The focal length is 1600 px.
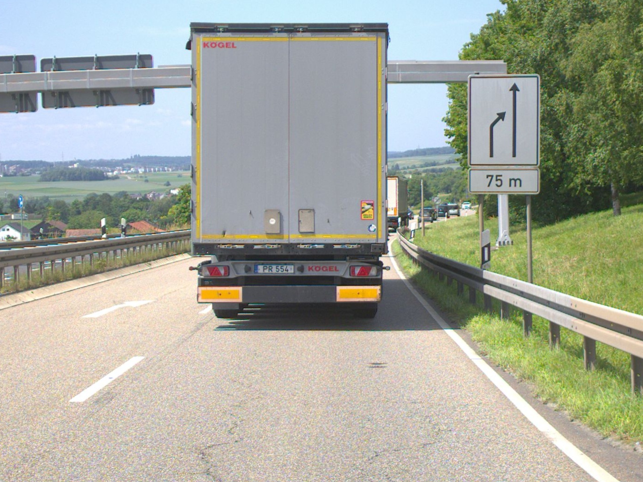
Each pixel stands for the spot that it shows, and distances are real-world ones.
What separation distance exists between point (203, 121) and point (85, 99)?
37.8 metres

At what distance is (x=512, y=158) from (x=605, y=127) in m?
25.2

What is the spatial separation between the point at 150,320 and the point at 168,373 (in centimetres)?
783

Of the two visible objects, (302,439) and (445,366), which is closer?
(302,439)

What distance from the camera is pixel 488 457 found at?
10.1 meters

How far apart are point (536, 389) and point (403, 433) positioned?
3.13 metres

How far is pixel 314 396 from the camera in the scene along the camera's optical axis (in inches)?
536

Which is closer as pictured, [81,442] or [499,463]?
[499,463]

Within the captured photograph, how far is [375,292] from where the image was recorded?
796 inches

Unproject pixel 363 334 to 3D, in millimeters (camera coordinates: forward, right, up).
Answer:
(20450, 542, -1186)

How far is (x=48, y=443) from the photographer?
10656 millimetres

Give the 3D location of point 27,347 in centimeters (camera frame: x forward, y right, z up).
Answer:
(1865, -342, -123)

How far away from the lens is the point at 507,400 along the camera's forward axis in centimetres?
1333

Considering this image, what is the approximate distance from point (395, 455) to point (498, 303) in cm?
1431

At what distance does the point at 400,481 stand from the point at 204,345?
31.3ft

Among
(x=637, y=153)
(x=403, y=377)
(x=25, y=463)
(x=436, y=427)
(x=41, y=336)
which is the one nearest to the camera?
(x=25, y=463)

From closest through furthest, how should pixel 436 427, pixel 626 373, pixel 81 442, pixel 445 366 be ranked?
pixel 81 442 < pixel 436 427 < pixel 626 373 < pixel 445 366

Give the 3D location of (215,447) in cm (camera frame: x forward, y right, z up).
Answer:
(1059, -70, -135)

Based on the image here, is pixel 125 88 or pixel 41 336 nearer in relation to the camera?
pixel 41 336

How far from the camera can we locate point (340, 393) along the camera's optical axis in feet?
45.1

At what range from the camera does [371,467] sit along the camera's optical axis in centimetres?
976

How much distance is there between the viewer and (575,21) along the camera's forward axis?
185 feet

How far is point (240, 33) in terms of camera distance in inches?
794
